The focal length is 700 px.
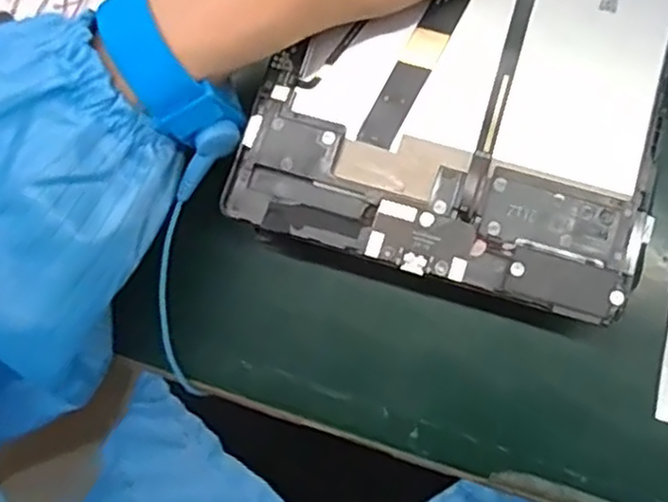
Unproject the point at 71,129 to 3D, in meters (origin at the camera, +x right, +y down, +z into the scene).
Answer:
(-0.083, -0.042, 0.248)

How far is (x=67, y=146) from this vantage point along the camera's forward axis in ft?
0.815

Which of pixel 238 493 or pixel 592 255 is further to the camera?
pixel 238 493

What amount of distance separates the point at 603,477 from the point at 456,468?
0.059 meters

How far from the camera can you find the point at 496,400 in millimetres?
300

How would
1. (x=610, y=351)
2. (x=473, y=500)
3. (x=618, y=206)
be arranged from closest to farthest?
(x=618, y=206), (x=610, y=351), (x=473, y=500)

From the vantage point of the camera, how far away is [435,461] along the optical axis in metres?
0.303

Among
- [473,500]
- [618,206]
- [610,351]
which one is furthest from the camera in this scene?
[473,500]

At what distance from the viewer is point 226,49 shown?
244 millimetres

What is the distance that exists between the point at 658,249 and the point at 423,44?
0.442ft

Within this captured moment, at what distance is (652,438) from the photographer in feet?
0.923

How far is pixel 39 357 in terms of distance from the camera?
272 millimetres

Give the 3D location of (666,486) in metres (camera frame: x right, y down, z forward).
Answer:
(0.136, 0.095, 0.281)

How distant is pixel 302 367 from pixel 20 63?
6.32 inches

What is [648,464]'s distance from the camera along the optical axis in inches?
11.10

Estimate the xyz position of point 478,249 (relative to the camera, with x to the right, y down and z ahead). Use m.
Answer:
(0.053, -0.001, 0.250)

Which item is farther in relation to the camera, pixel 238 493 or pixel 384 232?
pixel 238 493

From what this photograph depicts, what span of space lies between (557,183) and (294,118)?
0.101 meters

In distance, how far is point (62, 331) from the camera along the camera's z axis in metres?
0.270

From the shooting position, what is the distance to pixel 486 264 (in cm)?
24.8

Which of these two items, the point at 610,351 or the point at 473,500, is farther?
the point at 473,500

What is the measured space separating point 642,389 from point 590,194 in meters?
0.095

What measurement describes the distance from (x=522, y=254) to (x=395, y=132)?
0.217 feet
